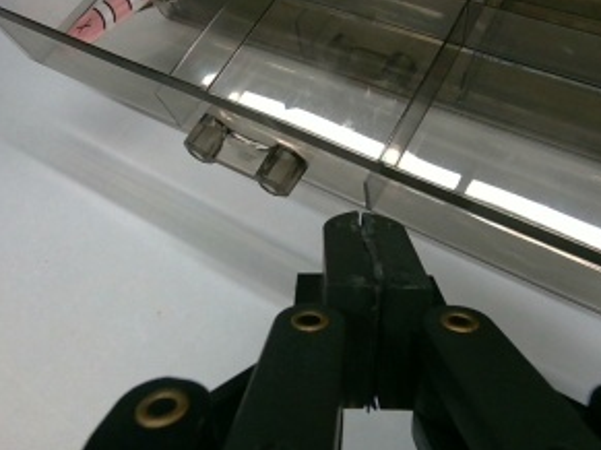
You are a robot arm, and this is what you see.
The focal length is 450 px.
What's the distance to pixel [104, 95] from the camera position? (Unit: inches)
Depth: 8.3 inches.
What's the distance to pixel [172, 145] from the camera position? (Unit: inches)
Depth: 7.5 inches.
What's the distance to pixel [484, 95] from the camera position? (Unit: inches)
Depth: 6.8 inches.
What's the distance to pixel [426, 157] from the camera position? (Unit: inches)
Depth: 6.6 inches.
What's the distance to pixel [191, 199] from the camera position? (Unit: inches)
Depth: 7.0 inches.
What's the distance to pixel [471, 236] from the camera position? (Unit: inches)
Depth: 4.1 inches.
